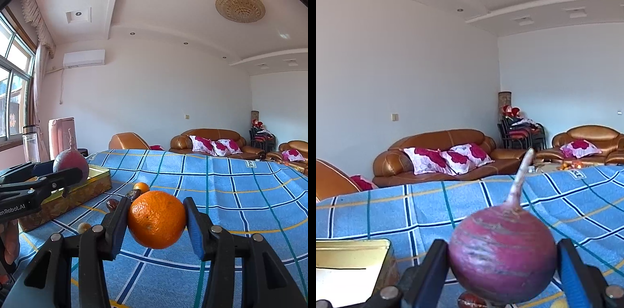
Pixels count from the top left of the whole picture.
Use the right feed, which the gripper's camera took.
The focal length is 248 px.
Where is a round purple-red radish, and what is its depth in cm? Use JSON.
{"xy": [503, 256], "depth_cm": 9.5}
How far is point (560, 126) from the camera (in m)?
4.30
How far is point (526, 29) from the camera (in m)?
4.04
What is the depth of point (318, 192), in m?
1.00
